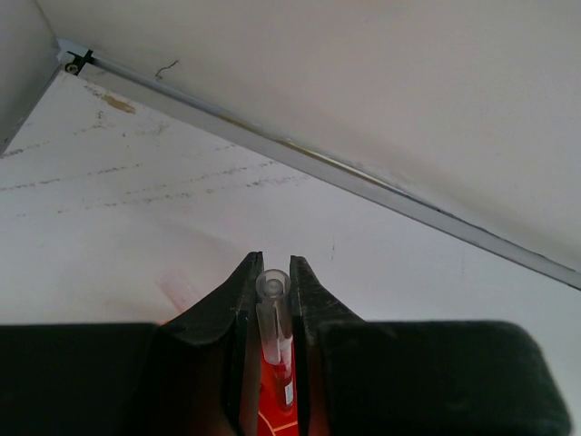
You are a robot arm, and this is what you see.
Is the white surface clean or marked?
Marked with dark scuffs
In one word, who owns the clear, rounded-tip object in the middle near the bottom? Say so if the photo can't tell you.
Unknown
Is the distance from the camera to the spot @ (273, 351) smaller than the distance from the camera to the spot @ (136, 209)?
Yes
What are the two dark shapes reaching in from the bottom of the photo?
The gripper's fingers
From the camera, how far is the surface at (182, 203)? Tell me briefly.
Somewhere near 317 mm.
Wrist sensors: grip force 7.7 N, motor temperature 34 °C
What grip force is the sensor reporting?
7.7 N
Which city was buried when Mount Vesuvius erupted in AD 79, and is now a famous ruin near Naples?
Pompeii
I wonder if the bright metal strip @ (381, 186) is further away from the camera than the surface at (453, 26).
Yes
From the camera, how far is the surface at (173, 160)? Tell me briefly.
Maybe 326 mm.
